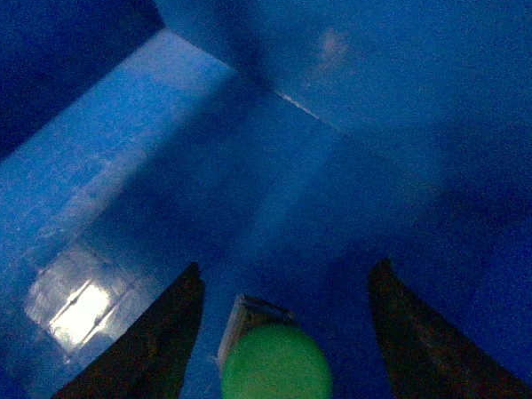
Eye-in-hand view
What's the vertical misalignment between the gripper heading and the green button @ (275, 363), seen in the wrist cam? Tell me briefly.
0.018 meters down relative to the gripper axis.
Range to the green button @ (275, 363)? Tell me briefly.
Estimated at 0.096 meters.
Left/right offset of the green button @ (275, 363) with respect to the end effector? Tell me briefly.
0.003 meters left or so.
